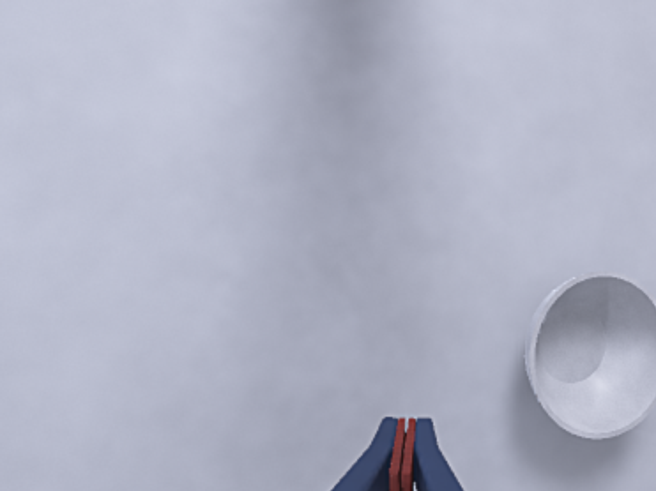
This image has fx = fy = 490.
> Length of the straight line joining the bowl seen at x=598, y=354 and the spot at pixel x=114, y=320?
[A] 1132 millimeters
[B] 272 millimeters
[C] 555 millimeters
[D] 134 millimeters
B
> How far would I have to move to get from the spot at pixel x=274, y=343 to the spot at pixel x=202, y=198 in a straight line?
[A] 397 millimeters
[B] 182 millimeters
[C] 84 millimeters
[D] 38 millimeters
C
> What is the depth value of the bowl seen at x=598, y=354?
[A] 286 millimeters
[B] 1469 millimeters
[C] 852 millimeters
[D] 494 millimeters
A
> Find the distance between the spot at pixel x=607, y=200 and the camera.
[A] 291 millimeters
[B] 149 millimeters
A
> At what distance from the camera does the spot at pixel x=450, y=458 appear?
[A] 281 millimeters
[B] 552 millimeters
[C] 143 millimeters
A
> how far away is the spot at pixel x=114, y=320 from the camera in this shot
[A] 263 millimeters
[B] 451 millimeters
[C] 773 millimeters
A
